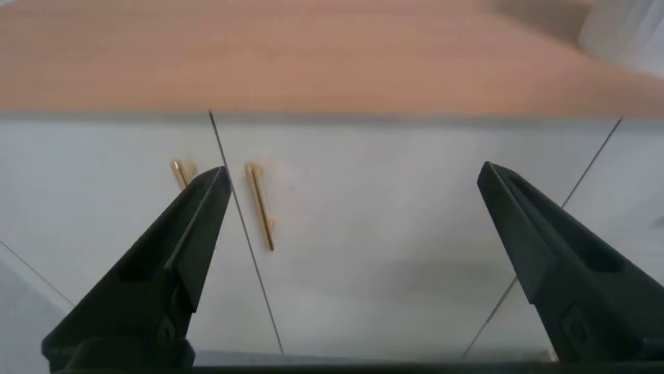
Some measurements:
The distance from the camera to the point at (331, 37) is 42.8 centimeters.
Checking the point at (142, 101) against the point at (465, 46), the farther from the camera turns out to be the point at (465, 46).
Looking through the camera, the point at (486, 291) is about 55.2 centimeters away.
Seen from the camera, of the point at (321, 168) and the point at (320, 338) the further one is the point at (320, 338).
